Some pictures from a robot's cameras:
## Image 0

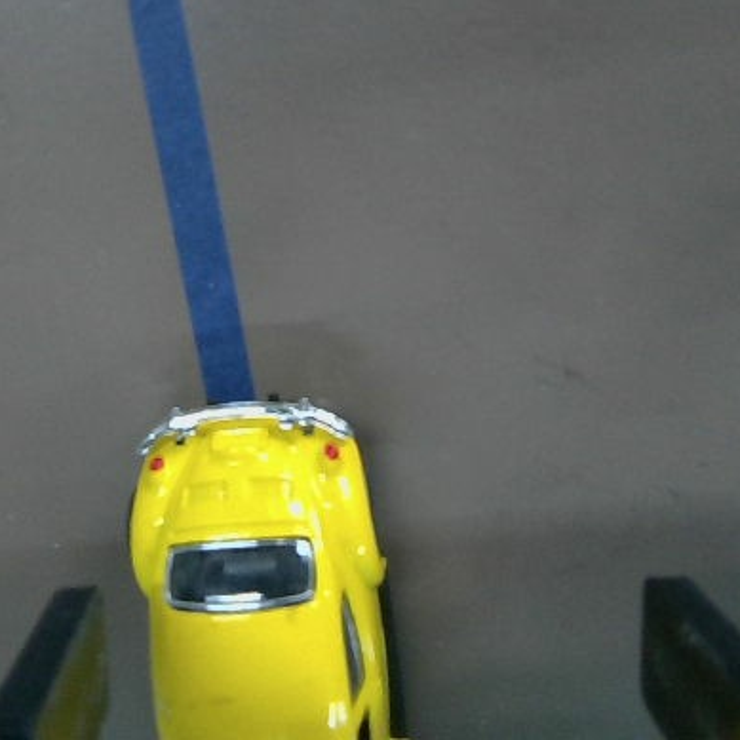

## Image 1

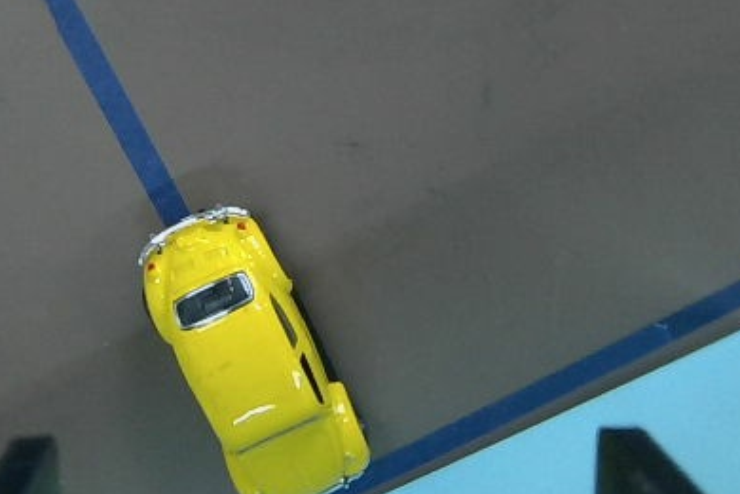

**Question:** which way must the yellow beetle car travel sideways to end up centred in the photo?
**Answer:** right

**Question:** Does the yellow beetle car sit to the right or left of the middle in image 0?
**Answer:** left

